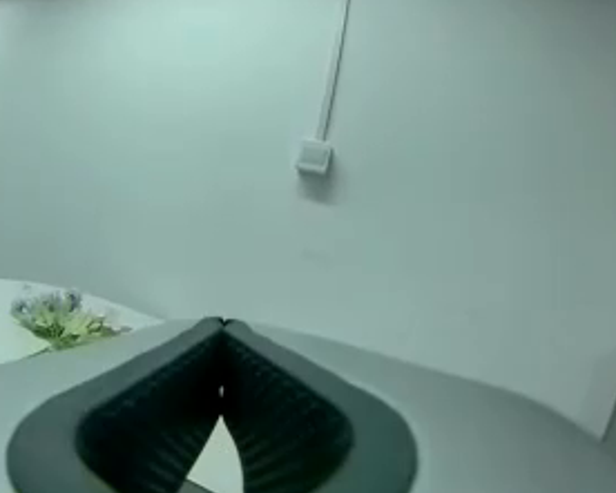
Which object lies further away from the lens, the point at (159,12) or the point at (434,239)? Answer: The farther one is the point at (159,12).
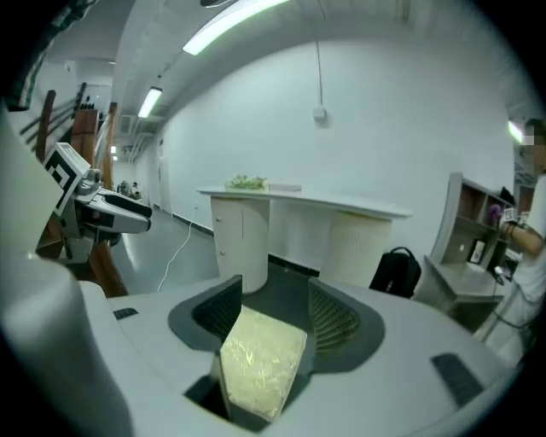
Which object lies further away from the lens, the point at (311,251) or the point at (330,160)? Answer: The farther one is the point at (311,251).
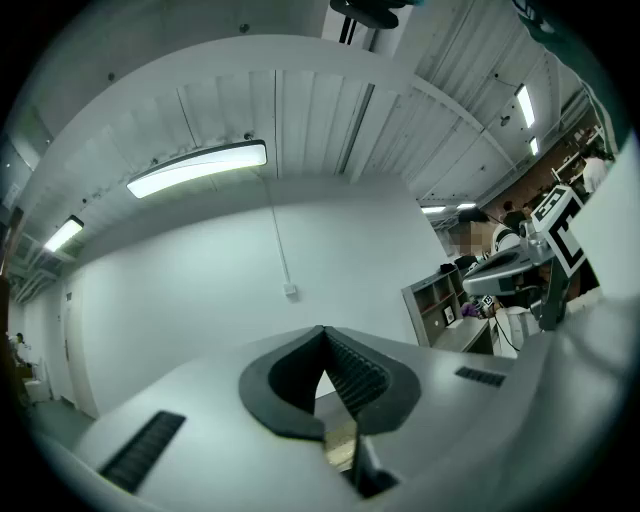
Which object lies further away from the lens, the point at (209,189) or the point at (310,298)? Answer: The farther one is the point at (209,189).
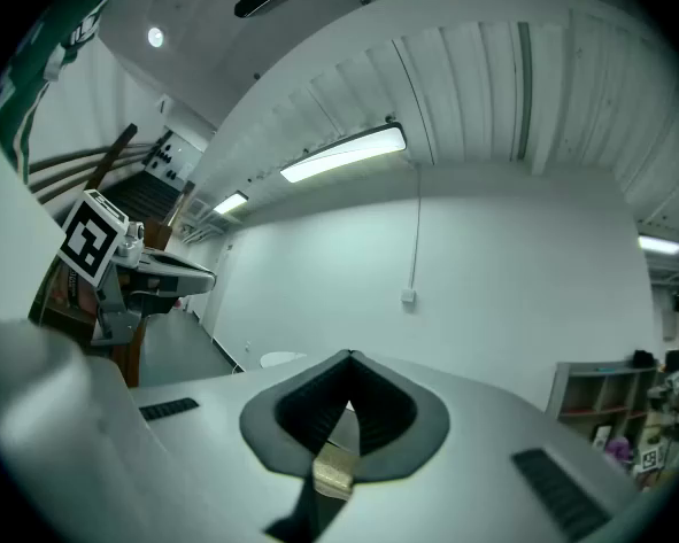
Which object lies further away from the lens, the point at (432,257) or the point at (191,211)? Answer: The farther one is the point at (191,211).
